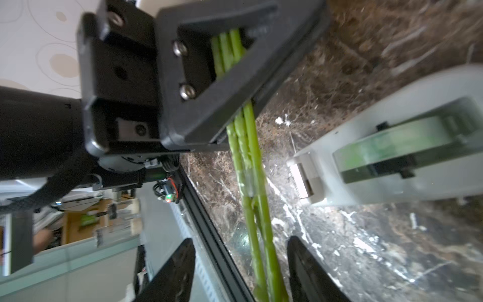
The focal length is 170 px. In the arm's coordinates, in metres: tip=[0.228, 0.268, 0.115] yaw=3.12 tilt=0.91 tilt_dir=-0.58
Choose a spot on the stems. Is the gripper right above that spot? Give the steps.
Stems: at (250, 162)
Going straight down, the gripper lands at: (321, 203)
Gap right in the picture ≈ 0.012 m (measured in the arm's xy plane; from this camera angle, the point appears left of the landing spot)
Gap up in the picture ≈ 0.045 m
Picture right, in the arm's axes = (cos(yaw), sin(yaw)) = (cos(3.12), sin(3.12)) = (-1.000, 0.022)
Picture up, in the arm's axes = (-sin(yaw), cos(yaw)) = (-0.022, -1.000)
Move = gap right × picture right + gap up × picture up = 0.012 × (-1.000, 0.022) + 0.045 × (-0.022, -1.000) = (-0.013, -0.045) m
New position = tip + move = (0.228, 0.268) + (-0.013, -0.045) = (0.215, 0.223) m
Length of the move = √((-0.013)² + (-0.045)²) = 0.047 m
Lined up (within 0.02 m)? 0.047 ≥ 0.02, so no
